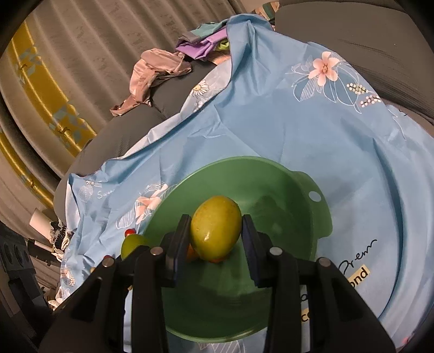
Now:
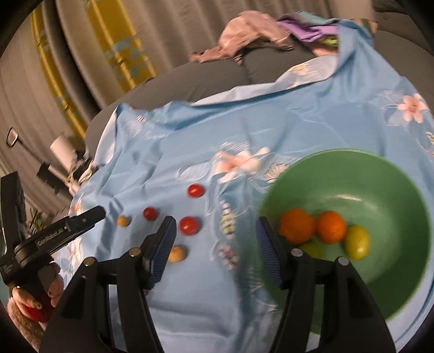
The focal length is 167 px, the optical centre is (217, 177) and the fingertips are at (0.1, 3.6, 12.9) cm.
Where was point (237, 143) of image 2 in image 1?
[154, 183]
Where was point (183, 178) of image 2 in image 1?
[121, 227]
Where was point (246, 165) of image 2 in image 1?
[151, 204]
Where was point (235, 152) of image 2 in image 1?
[151, 193]
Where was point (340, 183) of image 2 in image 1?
[217, 194]
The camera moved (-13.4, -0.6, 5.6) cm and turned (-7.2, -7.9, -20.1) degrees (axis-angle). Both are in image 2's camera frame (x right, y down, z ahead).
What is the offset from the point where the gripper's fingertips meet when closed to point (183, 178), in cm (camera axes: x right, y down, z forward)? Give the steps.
In image 1: (121, 227)
Lens distortion: too large to triangulate
Depth ≈ 32.2 cm
Right of the camera = (x − centre x) × depth ÷ focal length = (183 − 217) × 32.2 ÷ 167 = -6.6 cm
Down from the camera = (y − centre y) × depth ÷ focal length = (178 − 177) × 32.2 ÷ 167 = 0.2 cm
From the fingertips = (right, down, depth) − fingertips = (-6.6, 0.2, 32.2) − (0.1, 3.6, 12.9) = (-6.7, -3.4, 19.3) cm
Between the fingers? no
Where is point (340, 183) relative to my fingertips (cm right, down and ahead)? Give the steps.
In image 1: (217, 194)
Lens distortion: too large to triangulate
Depth ≈ 18.4 cm
Right of the camera ≈ 16.9 cm
Down from the camera ≈ 0.7 cm
From the fingertips = (right, down, depth) − fingertips = (16.9, 0.7, 18.4) − (0.1, 3.6, 12.9) = (16.8, -2.9, 5.5) cm
Between the fingers? no
